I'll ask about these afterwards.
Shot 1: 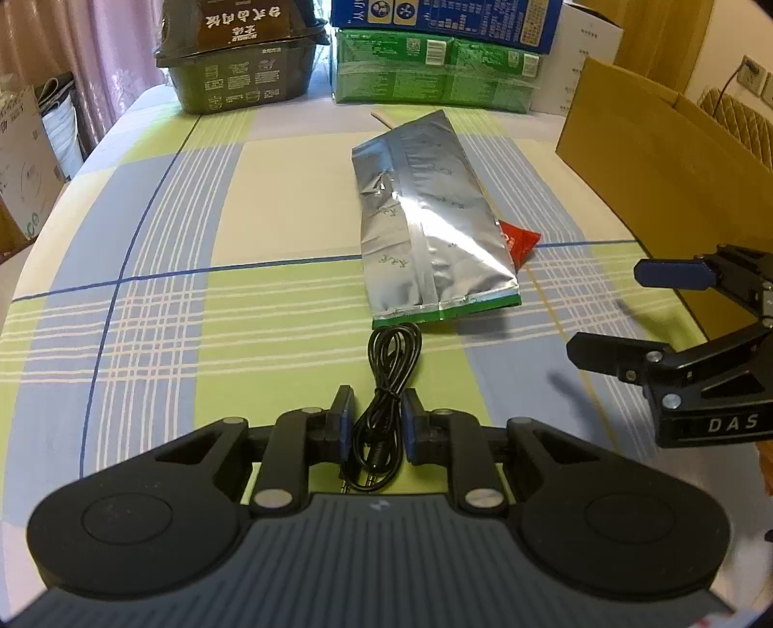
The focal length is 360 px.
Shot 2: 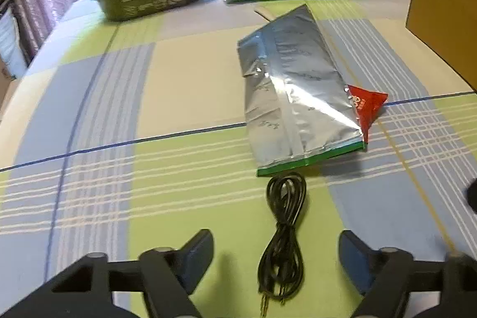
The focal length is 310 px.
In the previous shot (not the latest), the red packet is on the right.
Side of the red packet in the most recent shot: right.
